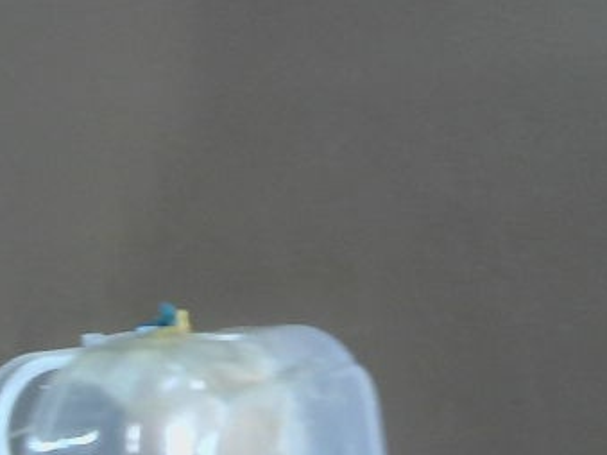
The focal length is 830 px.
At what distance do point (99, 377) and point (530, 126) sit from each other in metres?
0.150

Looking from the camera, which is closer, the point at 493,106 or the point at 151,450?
the point at 151,450

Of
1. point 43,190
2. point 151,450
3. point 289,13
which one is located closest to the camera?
point 151,450

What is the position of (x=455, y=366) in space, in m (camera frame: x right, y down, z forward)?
(0.048, 0.043, 0.261)

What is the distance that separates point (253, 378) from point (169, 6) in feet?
0.453

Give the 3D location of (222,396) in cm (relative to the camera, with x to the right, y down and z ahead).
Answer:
(-2.2, 4.6, 22.7)

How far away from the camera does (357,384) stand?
26.5 cm

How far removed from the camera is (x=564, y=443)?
0.826 feet

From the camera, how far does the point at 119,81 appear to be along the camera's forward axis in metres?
0.297

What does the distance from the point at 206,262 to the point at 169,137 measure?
0.047 m

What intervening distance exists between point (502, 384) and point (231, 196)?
0.107m

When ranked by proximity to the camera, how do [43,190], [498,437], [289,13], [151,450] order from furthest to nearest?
[43,190]
[289,13]
[498,437]
[151,450]

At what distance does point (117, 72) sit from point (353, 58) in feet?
0.287

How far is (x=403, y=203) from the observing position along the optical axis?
0.268 metres

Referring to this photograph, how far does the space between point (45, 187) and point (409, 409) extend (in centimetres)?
15.2

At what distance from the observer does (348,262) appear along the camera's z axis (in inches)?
10.71

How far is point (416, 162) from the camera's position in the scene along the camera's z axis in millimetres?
267

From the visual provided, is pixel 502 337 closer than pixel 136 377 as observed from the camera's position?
No

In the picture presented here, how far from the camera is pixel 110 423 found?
0.739 ft

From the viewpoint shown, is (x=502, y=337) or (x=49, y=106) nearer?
(x=502, y=337)

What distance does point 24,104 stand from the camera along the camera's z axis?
30.8 cm

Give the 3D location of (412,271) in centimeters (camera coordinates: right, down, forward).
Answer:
(3.5, 1.4, 26.6)

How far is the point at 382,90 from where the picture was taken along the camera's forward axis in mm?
271
